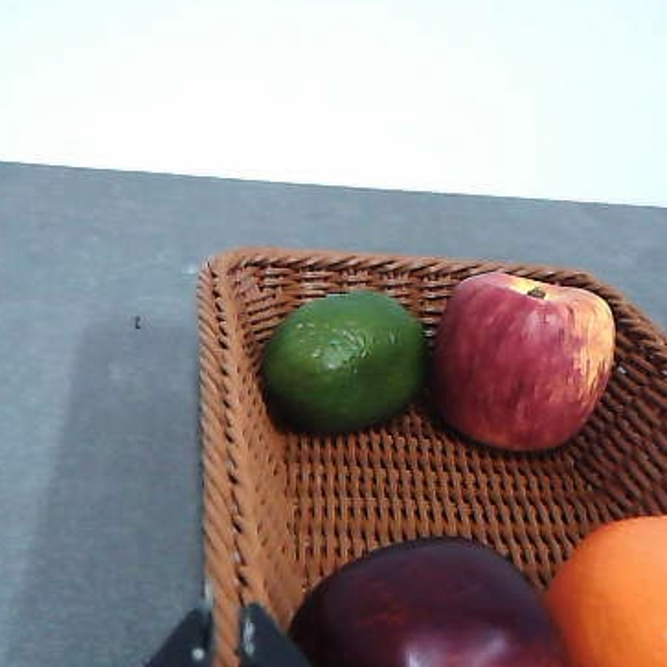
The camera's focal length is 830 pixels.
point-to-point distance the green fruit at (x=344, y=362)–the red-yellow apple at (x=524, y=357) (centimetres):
6.9
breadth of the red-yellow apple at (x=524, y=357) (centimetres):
6.8
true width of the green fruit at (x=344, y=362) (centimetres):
7.1
